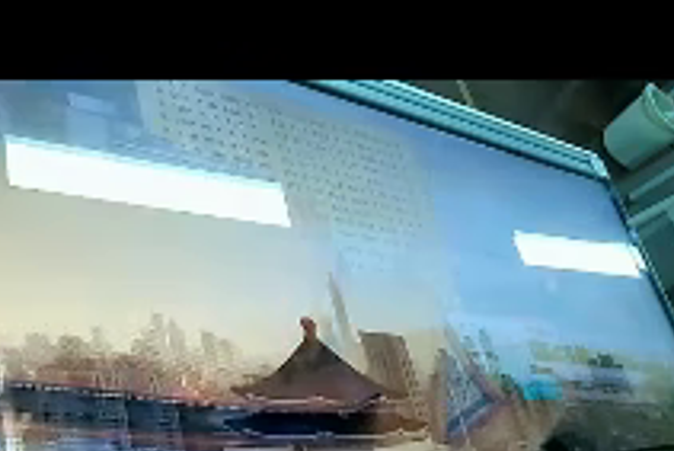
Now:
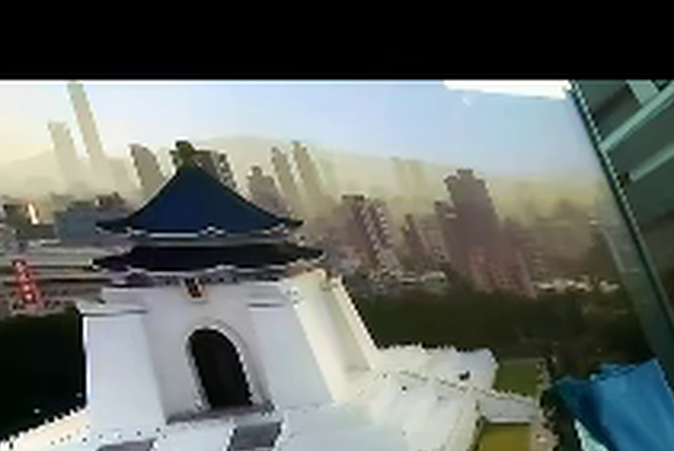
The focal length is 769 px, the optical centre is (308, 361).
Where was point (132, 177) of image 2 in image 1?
[255, 341]
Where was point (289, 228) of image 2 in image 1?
[394, 394]
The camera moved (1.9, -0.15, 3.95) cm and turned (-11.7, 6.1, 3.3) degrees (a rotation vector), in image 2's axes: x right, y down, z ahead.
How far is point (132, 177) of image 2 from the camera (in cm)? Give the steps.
Same point in image 1: (255, 341)
Lens distortion: small
Without the rotation = (255, 341) rotated by (11.7, -6.1, -3.3) degrees = (163, 185)
Disparity in x = 163 − 132 = 31 px
Pixels from centre = 163 − 308 = -145 px
Depth = (focal length × move right − pixels from centre × move ahead) ÷ disparity = (769 × 1.9 − (-145) × 3.95) ÷ 31 = (1461.1 − (-572.75)) ÷ 31 = 2033.85 ÷ 31 = 65.6 cm
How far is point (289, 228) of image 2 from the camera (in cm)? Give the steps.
Same point in image 1: (394, 394)
Lens distortion: small
Without the rotation = (394, 394) rotated by (11.7, -6.1, -3.3) degrees = (309, 233)
Disparity in x = 309 − 289 = 20 px
Pixels from centre = 309 − 308 = 1 px
Depth = (focal length × move right − pixels from centre × move ahead) ÷ disparity = (769 × 1.9 − 1 × 3.95) ÷ 20 = (1461.1 − 3.95) ÷ 20 = 1457.15 ÷ 20 = 72.9 cm
